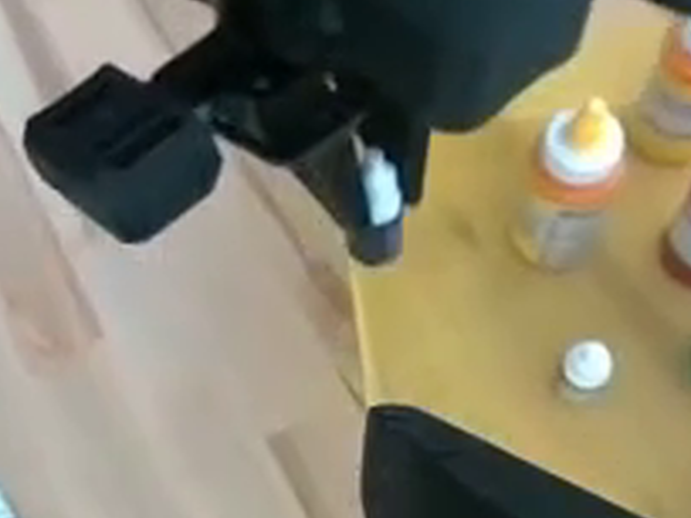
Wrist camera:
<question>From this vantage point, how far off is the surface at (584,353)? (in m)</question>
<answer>0.469</answer>
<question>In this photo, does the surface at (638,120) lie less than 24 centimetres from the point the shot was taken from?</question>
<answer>Nope.</answer>
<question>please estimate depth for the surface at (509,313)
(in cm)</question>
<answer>52.4</answer>
